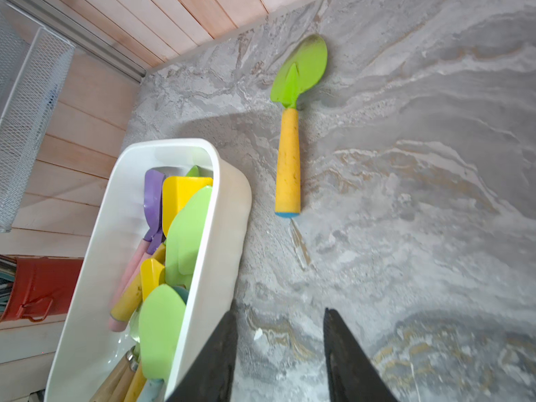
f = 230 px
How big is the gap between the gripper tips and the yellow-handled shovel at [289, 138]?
approx 0.164 m

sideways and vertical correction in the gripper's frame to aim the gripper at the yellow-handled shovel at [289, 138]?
right by 0.004 m, up by 0.031 m

